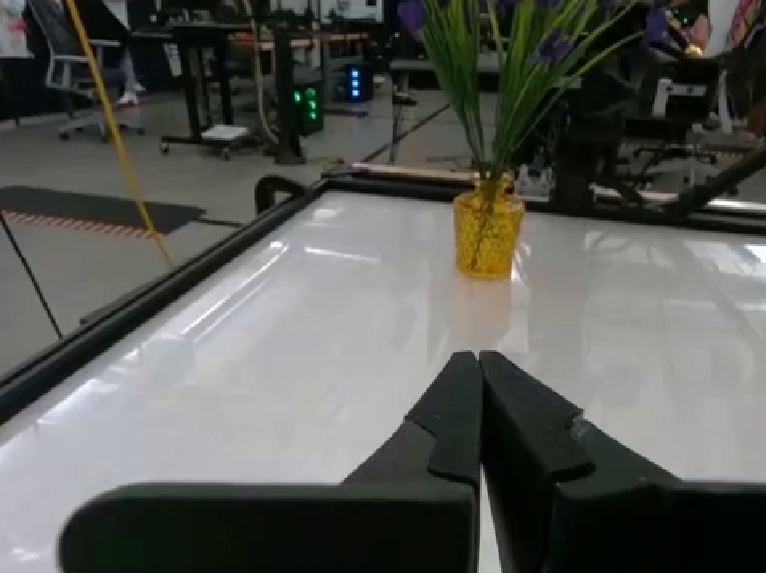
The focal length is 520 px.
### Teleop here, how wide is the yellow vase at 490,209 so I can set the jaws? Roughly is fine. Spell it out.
Seven centimetres

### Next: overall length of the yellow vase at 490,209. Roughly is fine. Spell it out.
Ten centimetres

